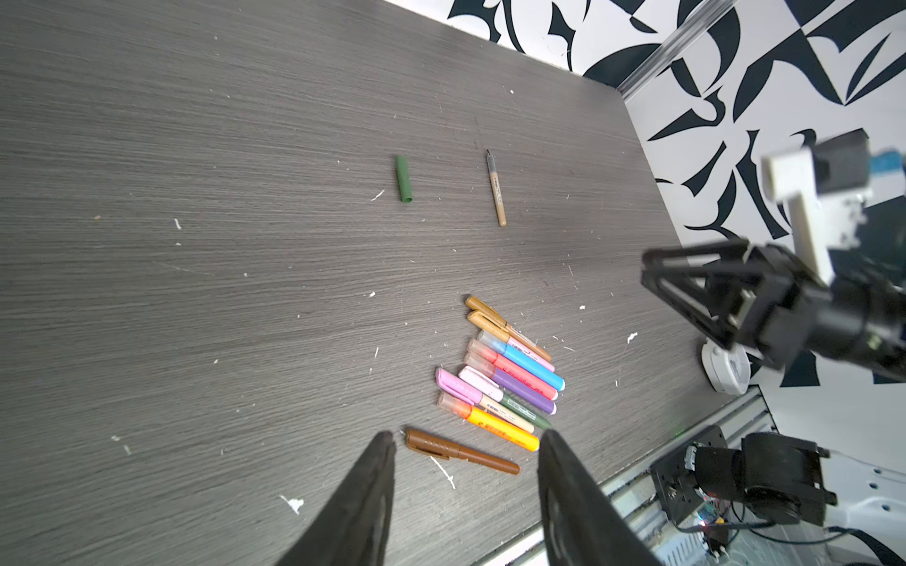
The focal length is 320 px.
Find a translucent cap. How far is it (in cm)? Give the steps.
Location: (448, 402)
Edges: (438, 397), (470, 413)
Span in pixels = √((470 - 438)² + (413 - 397)²) = 36 px
Actual span ≈ 4.0 cm
Depth = focal length × actual span / span in pixels = 320 × 4.0 / 36 = 35.6 cm
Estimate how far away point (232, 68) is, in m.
0.350
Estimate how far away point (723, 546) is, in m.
0.462
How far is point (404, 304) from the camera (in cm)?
35.7
